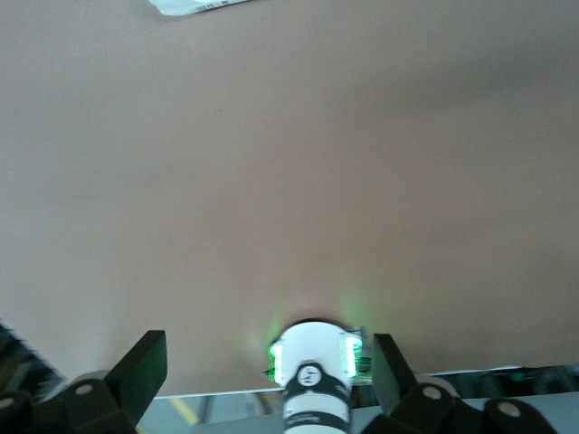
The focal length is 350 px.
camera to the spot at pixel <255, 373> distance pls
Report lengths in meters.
0.831 m.

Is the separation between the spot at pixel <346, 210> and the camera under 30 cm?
No.

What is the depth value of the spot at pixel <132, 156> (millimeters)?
It's roughly 510 mm from the lens.

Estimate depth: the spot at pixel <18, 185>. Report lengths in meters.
0.547 m from the camera.

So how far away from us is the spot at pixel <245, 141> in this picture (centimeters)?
49.0 cm, roughly.

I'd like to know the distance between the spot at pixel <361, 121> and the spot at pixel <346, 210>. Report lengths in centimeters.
That's roughly 14.2 cm.

